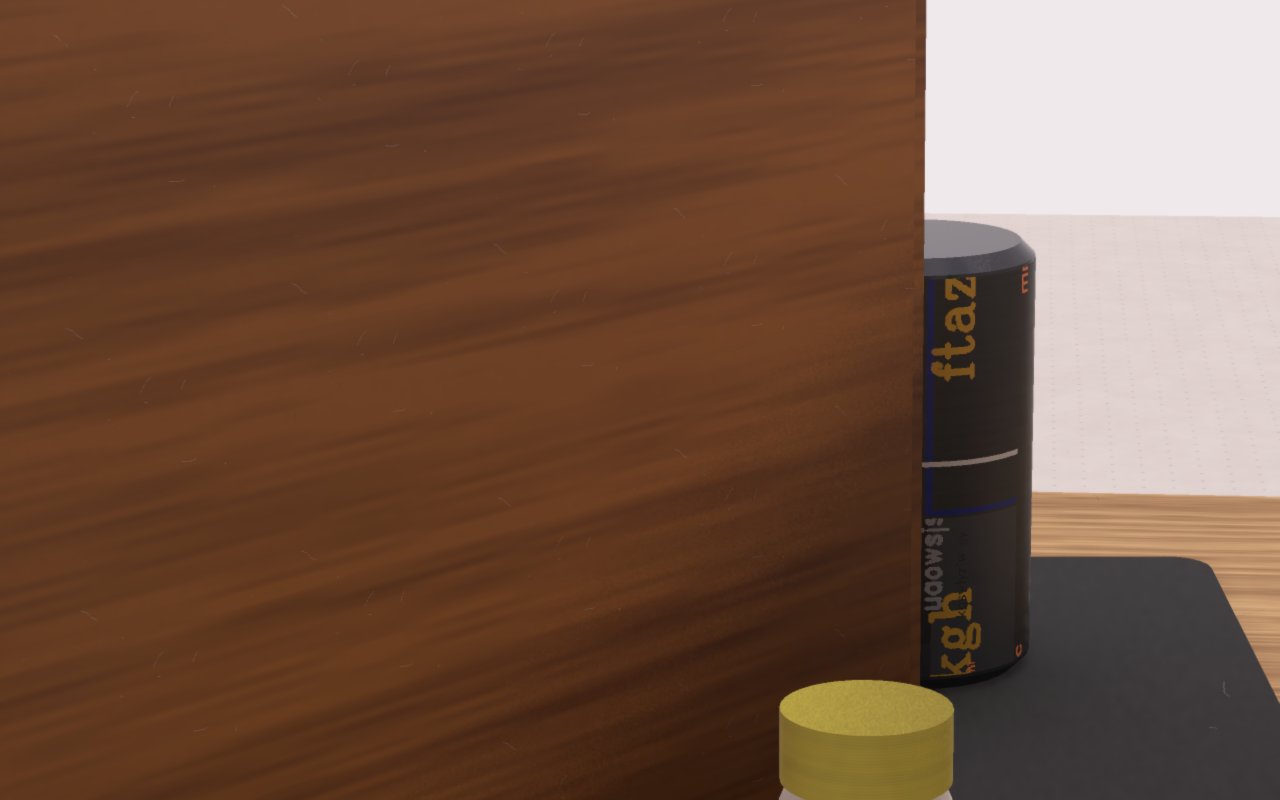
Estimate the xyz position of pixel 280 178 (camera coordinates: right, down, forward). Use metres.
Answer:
(-0.071, -0.044, 0.671)

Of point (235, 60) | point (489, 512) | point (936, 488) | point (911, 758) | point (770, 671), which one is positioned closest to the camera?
point (911, 758)

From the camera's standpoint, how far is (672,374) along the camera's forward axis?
0.76 m

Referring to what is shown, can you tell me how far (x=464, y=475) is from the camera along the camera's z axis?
0.72 metres

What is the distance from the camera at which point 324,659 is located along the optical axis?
0.70 m

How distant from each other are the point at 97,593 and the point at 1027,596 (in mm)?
367

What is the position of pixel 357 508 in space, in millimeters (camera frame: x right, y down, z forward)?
(-59, 23, 700)

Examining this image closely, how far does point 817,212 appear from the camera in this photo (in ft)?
2.60

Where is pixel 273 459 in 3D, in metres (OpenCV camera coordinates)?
(-0.074, 0.012, 0.681)

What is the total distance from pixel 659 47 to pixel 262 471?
138mm

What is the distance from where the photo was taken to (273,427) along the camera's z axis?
0.68 metres

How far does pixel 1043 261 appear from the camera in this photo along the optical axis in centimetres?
504.4

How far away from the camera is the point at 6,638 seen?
640 mm

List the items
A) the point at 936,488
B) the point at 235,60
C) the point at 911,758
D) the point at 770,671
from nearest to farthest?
the point at 911,758 → the point at 235,60 → the point at 770,671 → the point at 936,488

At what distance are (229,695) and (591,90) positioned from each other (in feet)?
0.51

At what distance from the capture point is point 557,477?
74.2cm

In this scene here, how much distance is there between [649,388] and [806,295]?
0.06 m

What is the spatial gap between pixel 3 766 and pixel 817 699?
6.44 inches

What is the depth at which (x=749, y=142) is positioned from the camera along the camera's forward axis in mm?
771

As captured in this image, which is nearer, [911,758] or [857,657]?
[911,758]

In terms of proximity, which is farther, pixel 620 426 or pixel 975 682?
pixel 975 682

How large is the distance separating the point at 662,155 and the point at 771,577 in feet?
0.37
